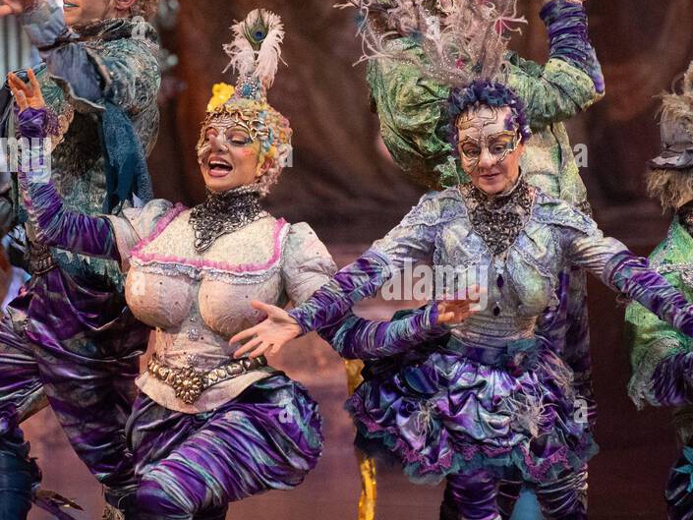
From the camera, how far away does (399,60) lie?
9.67m

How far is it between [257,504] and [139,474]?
5.27 meters

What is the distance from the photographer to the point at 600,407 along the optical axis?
610 inches

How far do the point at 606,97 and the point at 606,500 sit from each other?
20.4ft

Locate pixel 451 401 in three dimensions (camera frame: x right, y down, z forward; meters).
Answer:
(0.23, 0.31, 8.66)

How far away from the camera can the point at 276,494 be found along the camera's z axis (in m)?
14.3

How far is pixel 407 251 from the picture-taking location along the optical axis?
8.84 metres

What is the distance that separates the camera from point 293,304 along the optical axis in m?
8.81

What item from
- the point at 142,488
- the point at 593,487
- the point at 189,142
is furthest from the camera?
the point at 189,142

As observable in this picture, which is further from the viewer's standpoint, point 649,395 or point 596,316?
point 596,316

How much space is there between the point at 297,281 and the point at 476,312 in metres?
0.40

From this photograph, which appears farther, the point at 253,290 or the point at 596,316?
the point at 596,316

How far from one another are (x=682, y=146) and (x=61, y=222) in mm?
1474

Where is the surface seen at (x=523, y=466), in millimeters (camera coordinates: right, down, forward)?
(391, 457, 8643)

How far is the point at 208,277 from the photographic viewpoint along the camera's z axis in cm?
867

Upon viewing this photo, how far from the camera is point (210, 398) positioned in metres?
8.65

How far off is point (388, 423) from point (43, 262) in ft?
3.40

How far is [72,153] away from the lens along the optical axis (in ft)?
30.6

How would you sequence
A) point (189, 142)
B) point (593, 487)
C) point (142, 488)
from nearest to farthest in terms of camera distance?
point (142, 488) → point (593, 487) → point (189, 142)

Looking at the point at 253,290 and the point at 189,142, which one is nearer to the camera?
the point at 253,290

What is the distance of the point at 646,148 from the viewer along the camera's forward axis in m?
19.7

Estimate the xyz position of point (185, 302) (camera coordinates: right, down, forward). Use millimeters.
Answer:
(-357, 94, 8682)

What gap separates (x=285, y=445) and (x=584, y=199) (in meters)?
1.68
